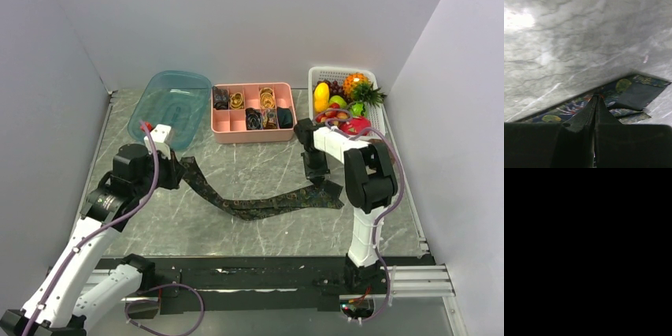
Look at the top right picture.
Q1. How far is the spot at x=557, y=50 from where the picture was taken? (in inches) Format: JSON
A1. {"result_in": 4.1}

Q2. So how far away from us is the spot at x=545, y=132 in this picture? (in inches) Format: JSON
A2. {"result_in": 1.3}

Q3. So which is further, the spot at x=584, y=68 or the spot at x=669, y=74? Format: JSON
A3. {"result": "spot at x=669, y=74"}

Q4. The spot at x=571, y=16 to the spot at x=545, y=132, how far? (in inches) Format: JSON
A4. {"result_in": 3.0}

